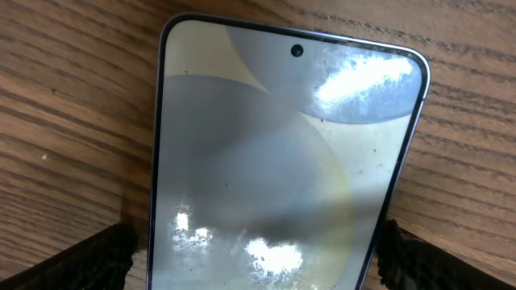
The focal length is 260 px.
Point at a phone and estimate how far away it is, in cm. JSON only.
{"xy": [289, 104], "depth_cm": 8.4}
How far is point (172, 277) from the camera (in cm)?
10.2
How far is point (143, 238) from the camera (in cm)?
10.0
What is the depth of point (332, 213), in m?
0.093
